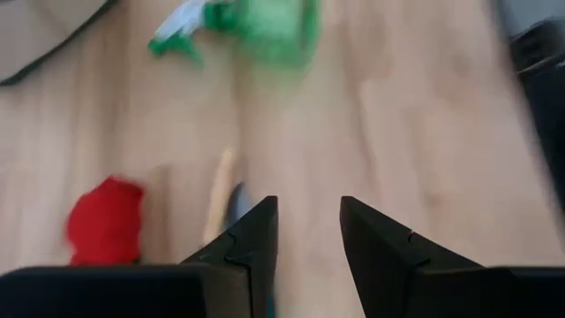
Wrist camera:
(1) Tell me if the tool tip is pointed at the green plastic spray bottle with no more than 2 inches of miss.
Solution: Nope.
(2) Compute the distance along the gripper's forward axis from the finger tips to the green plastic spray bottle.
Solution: About 7.7 inches.
